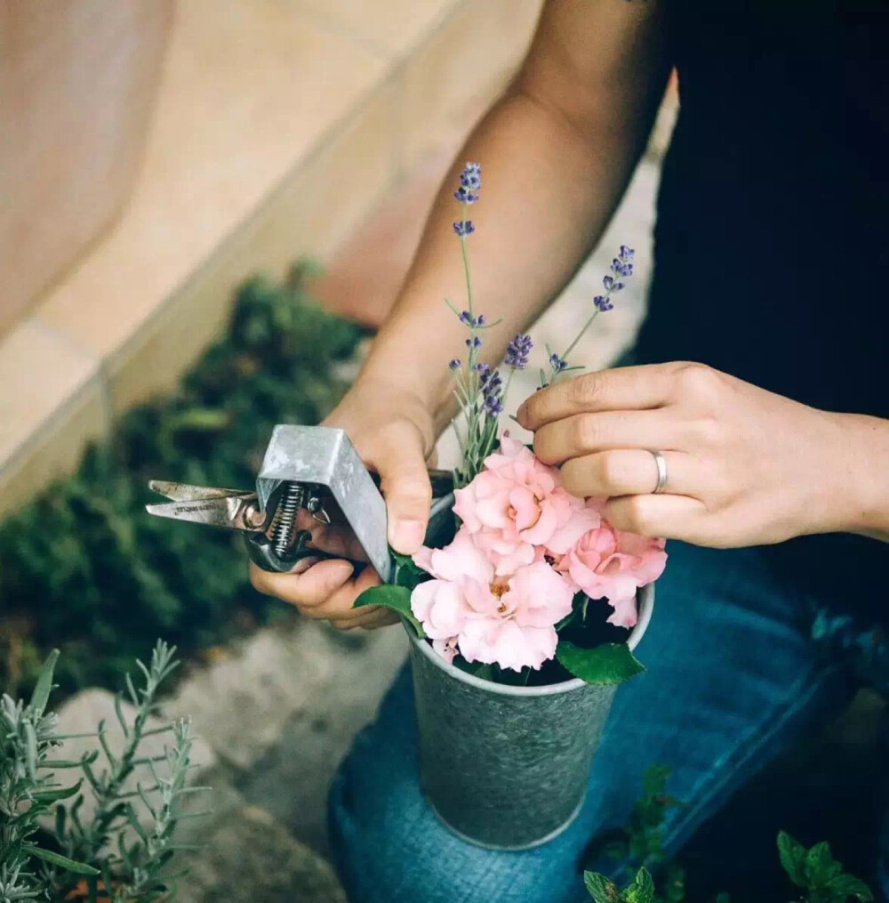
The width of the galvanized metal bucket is 13.7 cm.
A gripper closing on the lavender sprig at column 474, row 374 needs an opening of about 2.4 cm.
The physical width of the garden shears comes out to 6.7 cm.
